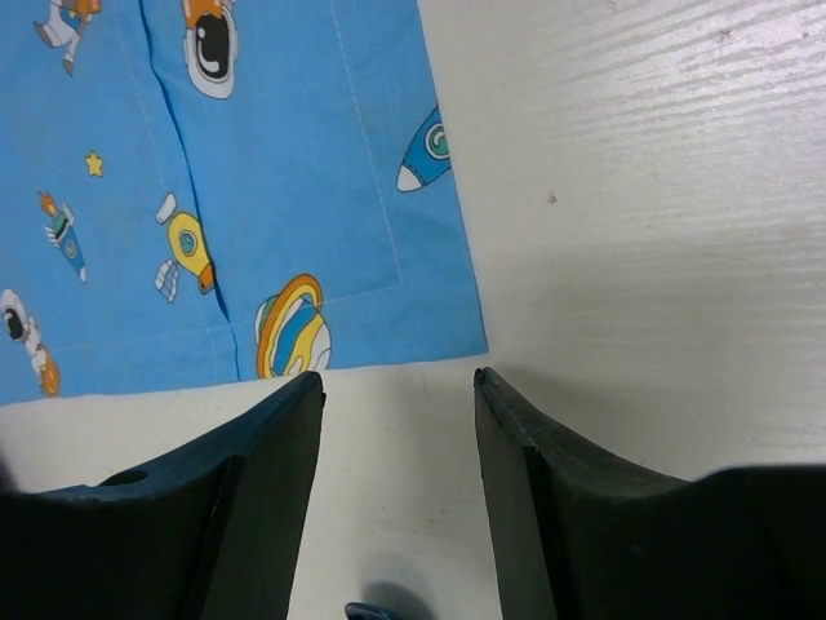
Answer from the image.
left/right shift for the cloth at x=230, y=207 = Left: 7.2 cm.
the cloth approach depth from fingertips = 9.0 cm.
